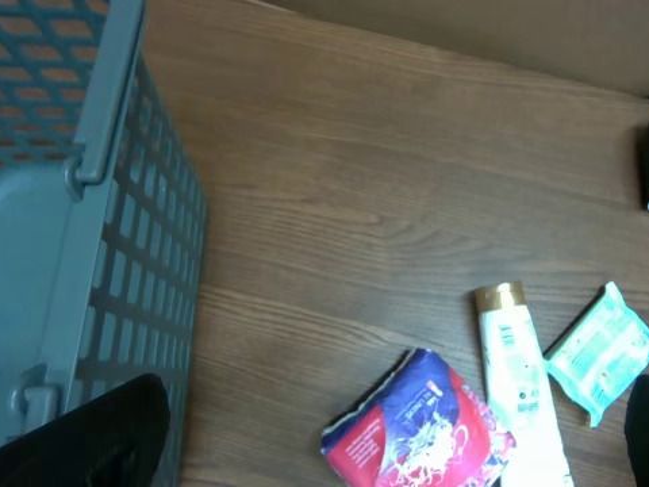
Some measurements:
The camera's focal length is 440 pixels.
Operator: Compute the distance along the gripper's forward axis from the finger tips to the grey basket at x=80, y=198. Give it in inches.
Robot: Approx. 4.7 inches.
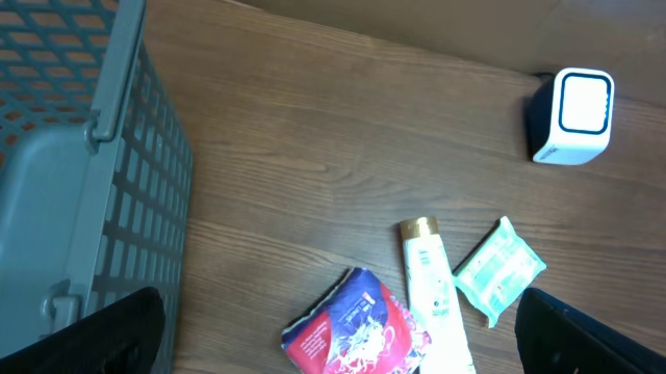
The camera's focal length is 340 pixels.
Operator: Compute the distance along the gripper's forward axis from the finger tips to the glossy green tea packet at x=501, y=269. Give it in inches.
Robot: Approx. 11.3 inches.
